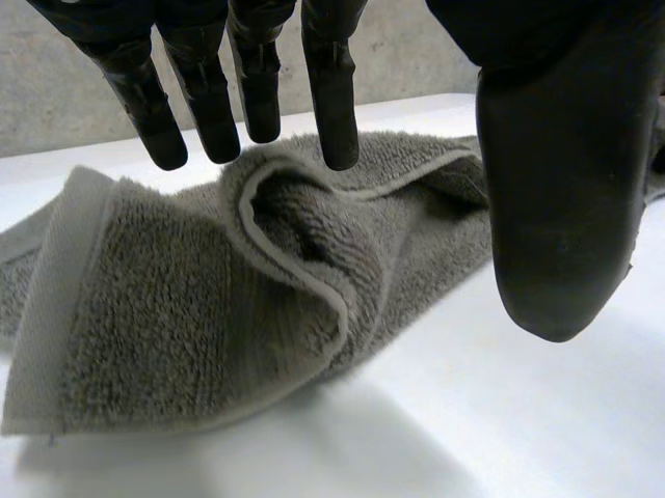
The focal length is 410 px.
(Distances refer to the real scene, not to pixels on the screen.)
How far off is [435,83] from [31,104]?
0.77m

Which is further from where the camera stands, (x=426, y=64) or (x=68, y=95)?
(x=426, y=64)

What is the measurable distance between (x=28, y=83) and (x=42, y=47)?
50mm

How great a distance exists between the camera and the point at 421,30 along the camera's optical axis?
0.85 meters

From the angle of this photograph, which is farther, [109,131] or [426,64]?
[426,64]

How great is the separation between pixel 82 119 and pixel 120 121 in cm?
4.8

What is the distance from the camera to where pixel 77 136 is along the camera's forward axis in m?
0.57

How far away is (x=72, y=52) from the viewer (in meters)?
0.54

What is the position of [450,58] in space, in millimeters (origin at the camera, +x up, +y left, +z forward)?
(444, -267, 926)

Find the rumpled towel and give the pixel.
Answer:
(209, 301)

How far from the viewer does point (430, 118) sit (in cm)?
72.8

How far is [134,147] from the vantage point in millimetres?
563

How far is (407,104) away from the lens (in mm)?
845

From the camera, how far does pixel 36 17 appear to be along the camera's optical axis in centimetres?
50.5

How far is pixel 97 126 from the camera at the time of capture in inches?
22.99

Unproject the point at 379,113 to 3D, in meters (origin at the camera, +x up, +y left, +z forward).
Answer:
(0.260, -0.087, 0.762)

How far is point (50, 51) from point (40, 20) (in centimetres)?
3.5
